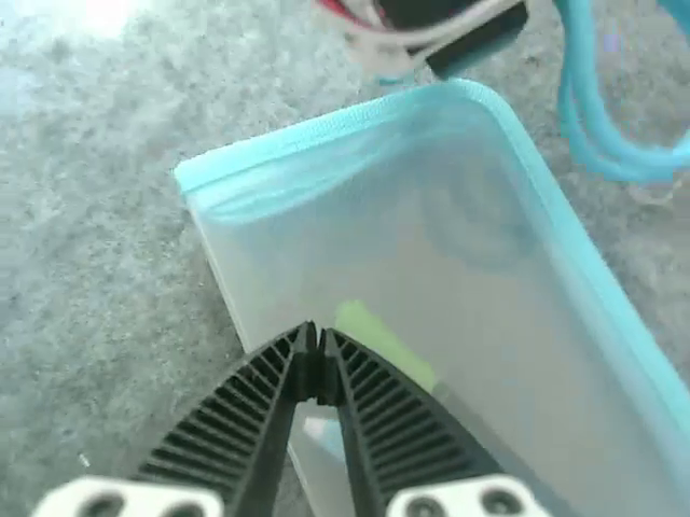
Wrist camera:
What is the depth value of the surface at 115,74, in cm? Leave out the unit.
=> 21.4
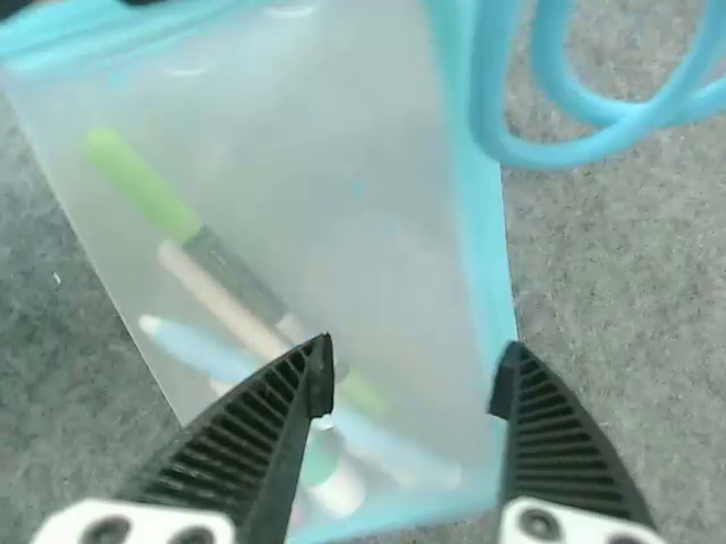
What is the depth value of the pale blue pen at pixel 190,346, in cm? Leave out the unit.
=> 23.4
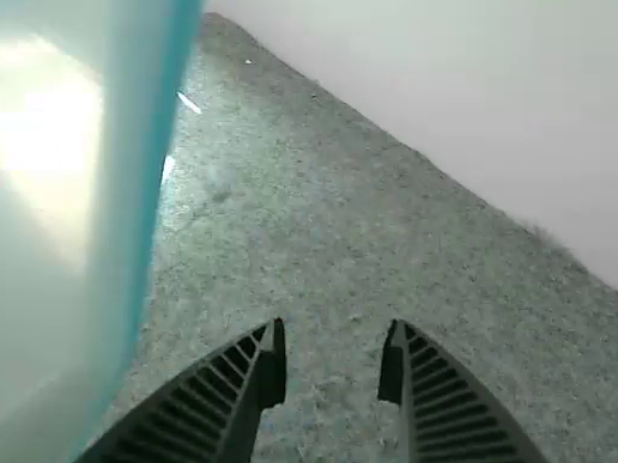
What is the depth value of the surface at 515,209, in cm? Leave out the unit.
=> 52.2
